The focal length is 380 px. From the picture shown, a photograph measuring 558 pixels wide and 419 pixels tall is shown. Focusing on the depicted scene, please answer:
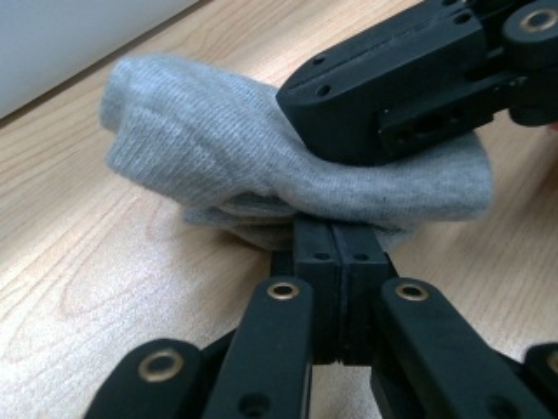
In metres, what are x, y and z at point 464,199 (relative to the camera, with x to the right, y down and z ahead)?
(0.039, -0.002, 0.078)

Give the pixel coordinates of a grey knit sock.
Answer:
(224, 157)

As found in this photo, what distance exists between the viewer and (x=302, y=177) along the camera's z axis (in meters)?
0.08

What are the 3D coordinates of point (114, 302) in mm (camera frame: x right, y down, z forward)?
(-45, 25, 103)

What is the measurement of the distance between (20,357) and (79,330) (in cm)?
1.4

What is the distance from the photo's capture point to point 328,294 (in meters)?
0.07

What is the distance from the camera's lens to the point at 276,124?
8.2 centimetres

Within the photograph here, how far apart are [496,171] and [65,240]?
144 mm

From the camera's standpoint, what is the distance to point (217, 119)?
7.5cm

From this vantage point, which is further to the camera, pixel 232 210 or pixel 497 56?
pixel 232 210

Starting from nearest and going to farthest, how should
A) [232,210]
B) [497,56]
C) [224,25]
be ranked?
[497,56] → [232,210] → [224,25]

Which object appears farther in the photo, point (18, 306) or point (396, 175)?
point (18, 306)

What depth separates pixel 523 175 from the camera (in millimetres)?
133

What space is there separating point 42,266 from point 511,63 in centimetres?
12.3

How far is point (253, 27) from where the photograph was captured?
6.66 inches

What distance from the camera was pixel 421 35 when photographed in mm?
69

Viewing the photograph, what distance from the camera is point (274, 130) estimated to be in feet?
0.27

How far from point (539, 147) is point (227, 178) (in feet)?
0.42
